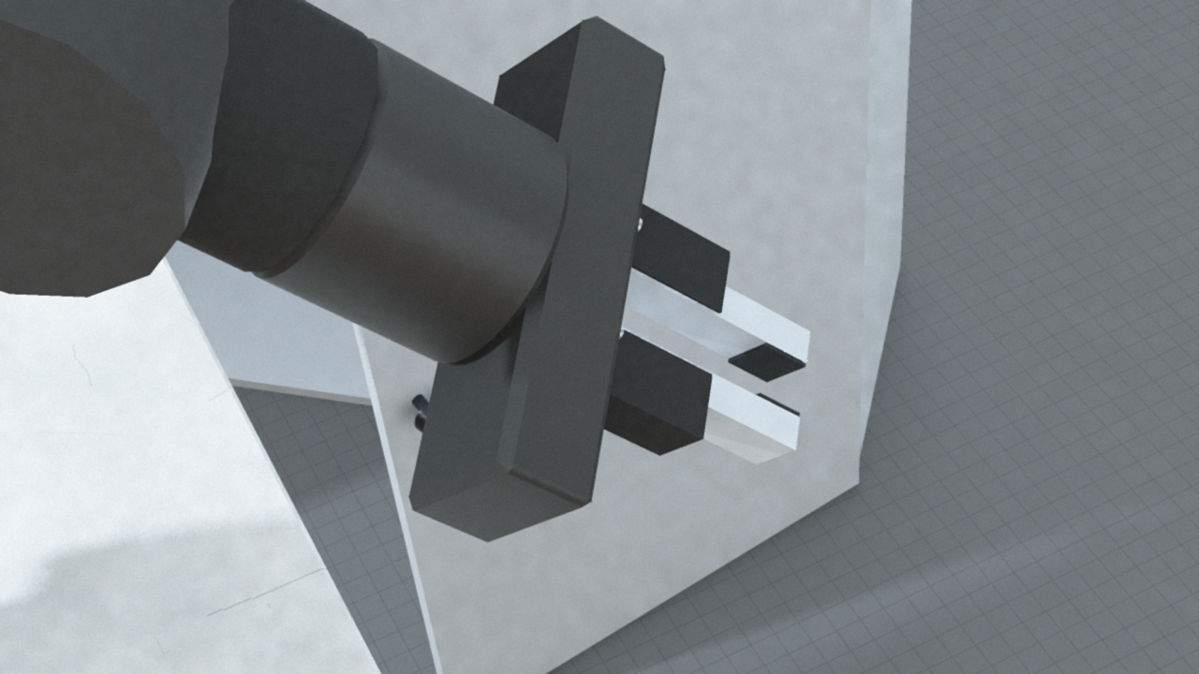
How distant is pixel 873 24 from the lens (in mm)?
1574

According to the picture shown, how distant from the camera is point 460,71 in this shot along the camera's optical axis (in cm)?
130.5

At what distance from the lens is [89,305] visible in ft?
3.35

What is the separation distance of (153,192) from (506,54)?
0.86 meters

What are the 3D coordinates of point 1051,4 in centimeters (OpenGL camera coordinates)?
(51.2, 37.7, -235.3)

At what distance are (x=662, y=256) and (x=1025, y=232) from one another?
1576 mm

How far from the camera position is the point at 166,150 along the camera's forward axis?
46.2 centimetres

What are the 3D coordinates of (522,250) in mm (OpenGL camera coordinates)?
(-20, 22, -534)

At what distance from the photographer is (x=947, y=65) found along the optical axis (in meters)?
2.29

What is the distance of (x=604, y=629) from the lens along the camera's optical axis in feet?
5.92

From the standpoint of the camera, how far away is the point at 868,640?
1.79m

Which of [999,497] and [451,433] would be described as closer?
[451,433]

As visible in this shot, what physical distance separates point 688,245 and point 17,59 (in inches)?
8.59

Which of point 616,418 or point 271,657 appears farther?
point 271,657

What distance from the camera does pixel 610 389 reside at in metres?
0.55

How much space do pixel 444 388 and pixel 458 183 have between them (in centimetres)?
6.5

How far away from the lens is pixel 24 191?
1.570 ft

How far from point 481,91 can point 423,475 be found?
0.80 m

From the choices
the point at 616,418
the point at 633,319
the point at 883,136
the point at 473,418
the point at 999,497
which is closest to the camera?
the point at 473,418

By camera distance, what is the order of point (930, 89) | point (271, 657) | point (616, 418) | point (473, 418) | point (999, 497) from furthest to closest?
point (930, 89) > point (999, 497) > point (271, 657) > point (616, 418) > point (473, 418)

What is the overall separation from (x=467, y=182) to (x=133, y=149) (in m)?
0.09

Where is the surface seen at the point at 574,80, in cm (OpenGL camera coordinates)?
(-0.7, 7.1, -57.6)

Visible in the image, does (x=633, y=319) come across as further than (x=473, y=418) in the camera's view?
Yes
